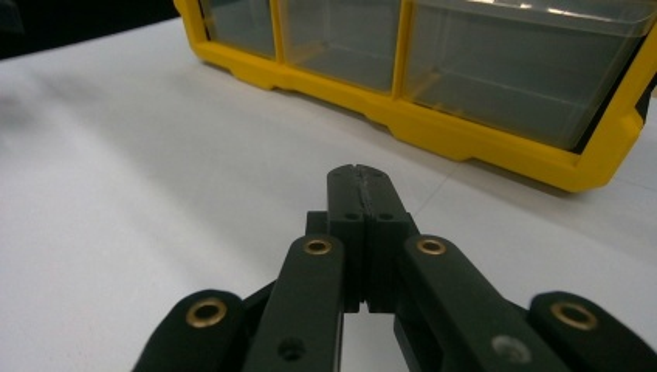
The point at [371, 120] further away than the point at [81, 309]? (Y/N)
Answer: Y
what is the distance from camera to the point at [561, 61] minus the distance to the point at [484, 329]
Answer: Behind the point at [484, 329], at a greater camera distance, sits the point at [561, 61], by 4.7 inches.
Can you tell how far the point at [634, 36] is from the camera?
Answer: Relative to the camera, the point at [634, 36] sits at a depth of 5.6 inches.
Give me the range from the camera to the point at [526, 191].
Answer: Relative to the camera, the point at [526, 191] sits at a depth of 8.1 inches.
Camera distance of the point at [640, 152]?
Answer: From the lens, the point at [640, 152] is about 9.2 inches away.
